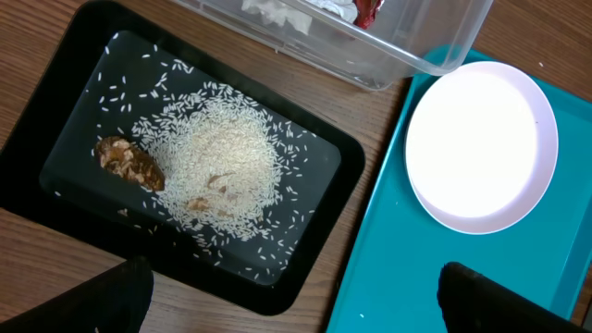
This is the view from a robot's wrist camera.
Work out how far the point at (x=257, y=55) is from the point at (x=97, y=126). I need it in cm. Roughly is fine.
Answer: 16 cm.
Work out how far the point at (x=478, y=256) is from the point at (x=309, y=43). I need it in cm. Roughly is fine.
Answer: 31 cm.
Work out how far the point at (x=127, y=264) is from the point at (x=568, y=159). I need it in cm. Roughly is fine.
Answer: 48 cm.
What depth does the camera see the point at (x=97, y=126) at, in cm? Roughly is fine.
Answer: 27 cm.
depth of the point at (x=568, y=159)
I need it in cm. Roughly is fine.
Answer: 37 cm.
